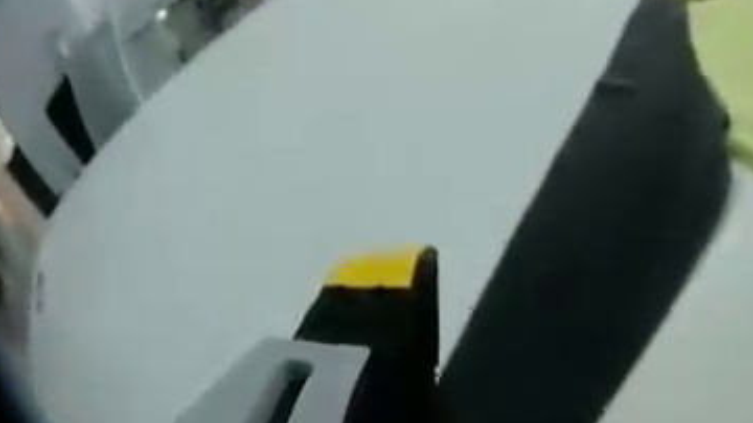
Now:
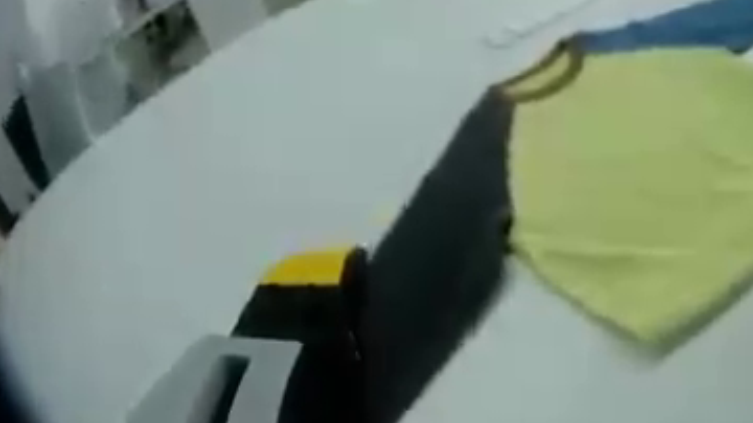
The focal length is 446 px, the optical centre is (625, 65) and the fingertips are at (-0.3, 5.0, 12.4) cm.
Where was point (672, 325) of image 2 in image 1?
out of view
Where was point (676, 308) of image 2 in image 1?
out of view
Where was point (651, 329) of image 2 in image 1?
out of view
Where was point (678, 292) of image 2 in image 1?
out of view
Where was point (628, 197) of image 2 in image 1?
out of view
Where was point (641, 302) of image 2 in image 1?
out of view
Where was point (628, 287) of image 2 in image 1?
out of view
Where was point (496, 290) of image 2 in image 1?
[727, 197]
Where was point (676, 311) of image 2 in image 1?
out of view
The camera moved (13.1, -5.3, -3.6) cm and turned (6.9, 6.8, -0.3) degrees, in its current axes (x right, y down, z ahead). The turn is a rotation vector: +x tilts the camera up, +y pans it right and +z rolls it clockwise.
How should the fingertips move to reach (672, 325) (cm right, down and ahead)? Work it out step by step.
Same point in image 1: out of view, so can't triangulate
Depth ≈ 26.5 cm
Right of the camera ≈ 3.2 cm
Down from the camera ≈ 17.7 cm
Offset = (right, down, depth) − fingertips = (3.2, 17.7, 26.5) − (-0.3, 5.0, 12.4) = (3.5, 12.7, 14.1) cm
Between the fingers? no
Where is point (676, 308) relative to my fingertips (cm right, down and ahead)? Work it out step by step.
Same point in image 1: out of view, so can't triangulate
Depth ≈ 27.7 cm
Right of the camera ≈ 3.6 cm
Down from the camera ≈ 17.0 cm
Offset = (right, down, depth) − fingertips = (3.6, 17.0, 27.7) − (-0.3, 5.0, 12.4) = (3.9, 12.0, 15.3) cm
Between the fingers? no
